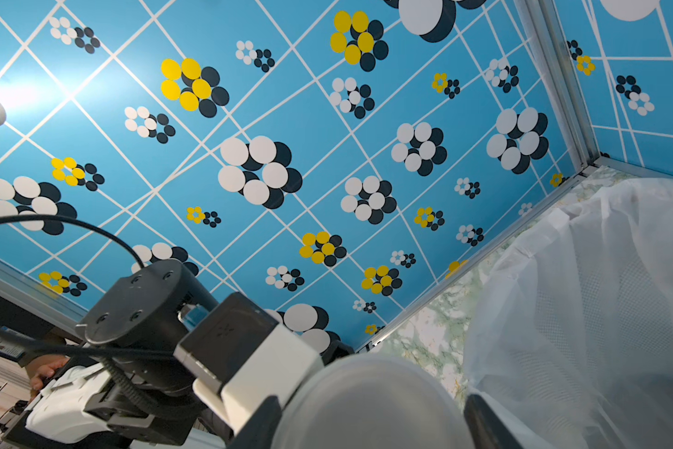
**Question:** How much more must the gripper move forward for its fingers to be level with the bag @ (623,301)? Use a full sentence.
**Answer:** The forward offset of the bag @ (623,301) from the gripper's fingertips along the gripper's axis is 17.7 centimetres.

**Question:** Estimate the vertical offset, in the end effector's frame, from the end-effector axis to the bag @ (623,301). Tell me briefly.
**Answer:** You'd move 9.6 centimetres down.

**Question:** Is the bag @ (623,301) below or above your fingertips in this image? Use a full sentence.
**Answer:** The bag @ (623,301) appears above the fingertips in the image.

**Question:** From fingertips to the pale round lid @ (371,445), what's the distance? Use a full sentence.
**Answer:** From the fingertips, the distance to the pale round lid @ (371,445) comes to 1.7 centimetres.

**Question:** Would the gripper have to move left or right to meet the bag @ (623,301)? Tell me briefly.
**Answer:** The bag @ (623,301) is positioned to the gripper's right.

